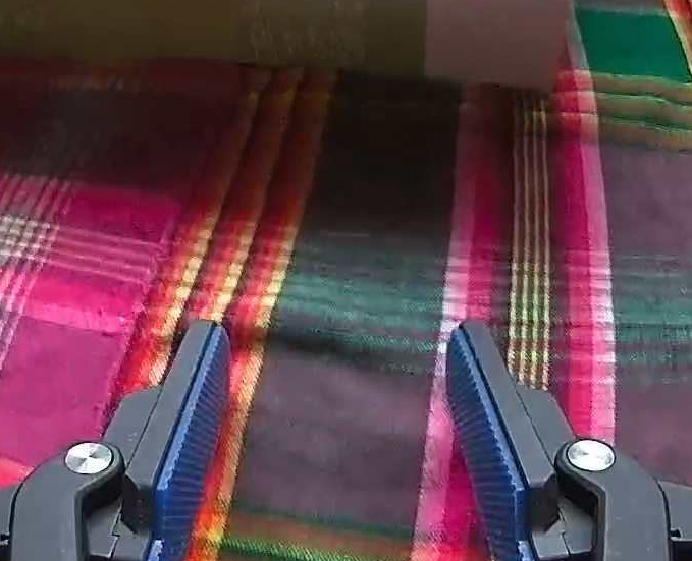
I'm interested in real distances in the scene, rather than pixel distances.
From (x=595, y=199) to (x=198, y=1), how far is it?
12.0 cm

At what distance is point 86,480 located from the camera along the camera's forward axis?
77mm

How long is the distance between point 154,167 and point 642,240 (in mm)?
129

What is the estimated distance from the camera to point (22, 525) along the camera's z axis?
67 millimetres

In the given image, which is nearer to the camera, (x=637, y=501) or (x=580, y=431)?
(x=637, y=501)

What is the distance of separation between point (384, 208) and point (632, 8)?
12.4 cm

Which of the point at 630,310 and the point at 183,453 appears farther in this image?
the point at 630,310

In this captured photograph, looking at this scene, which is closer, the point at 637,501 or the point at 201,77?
the point at 637,501

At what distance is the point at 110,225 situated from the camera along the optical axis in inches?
6.03

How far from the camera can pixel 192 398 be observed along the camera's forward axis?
0.10 meters

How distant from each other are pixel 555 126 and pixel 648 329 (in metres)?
0.06

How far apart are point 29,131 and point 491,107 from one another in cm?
14.0

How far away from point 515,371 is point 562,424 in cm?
3.8

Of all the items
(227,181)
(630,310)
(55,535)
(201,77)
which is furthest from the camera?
(201,77)

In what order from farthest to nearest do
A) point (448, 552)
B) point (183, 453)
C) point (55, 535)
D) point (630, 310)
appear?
point (630, 310) → point (448, 552) → point (183, 453) → point (55, 535)

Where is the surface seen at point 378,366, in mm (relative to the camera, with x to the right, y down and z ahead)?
(7, 18, 132)

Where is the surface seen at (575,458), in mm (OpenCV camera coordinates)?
(32, 26, 82)

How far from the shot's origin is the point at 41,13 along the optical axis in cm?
17.0

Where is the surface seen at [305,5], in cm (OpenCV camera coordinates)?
(-1.1, -7.3, 15.6)

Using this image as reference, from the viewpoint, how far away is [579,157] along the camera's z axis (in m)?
0.16

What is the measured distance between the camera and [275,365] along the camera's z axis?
0.435 feet

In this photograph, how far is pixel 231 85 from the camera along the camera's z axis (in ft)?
0.58

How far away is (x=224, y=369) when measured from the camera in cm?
12.1
